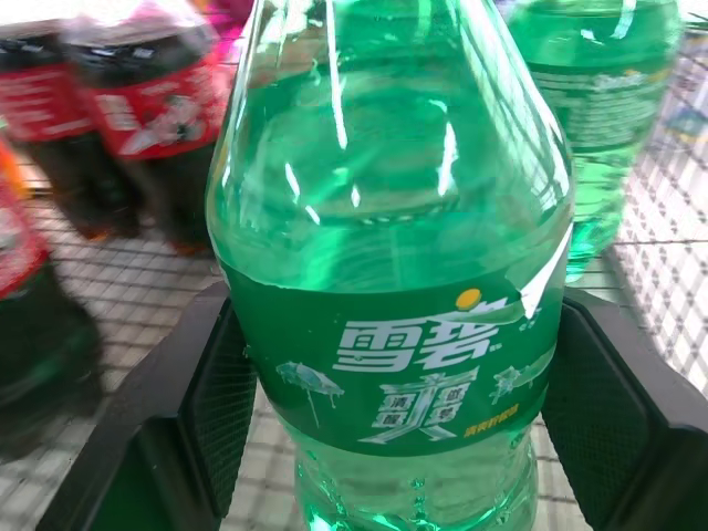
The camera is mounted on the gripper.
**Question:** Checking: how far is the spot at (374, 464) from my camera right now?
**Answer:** 7 centimetres.

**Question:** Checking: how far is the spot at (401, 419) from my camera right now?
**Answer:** 6 centimetres.

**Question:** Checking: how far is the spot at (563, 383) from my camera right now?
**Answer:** 8 centimetres.

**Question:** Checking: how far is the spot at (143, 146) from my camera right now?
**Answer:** 19 centimetres.

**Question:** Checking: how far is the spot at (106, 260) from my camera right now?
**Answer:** 27 centimetres.

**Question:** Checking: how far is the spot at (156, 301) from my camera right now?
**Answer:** 23 centimetres.

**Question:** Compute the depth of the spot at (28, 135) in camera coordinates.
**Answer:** 21 centimetres.

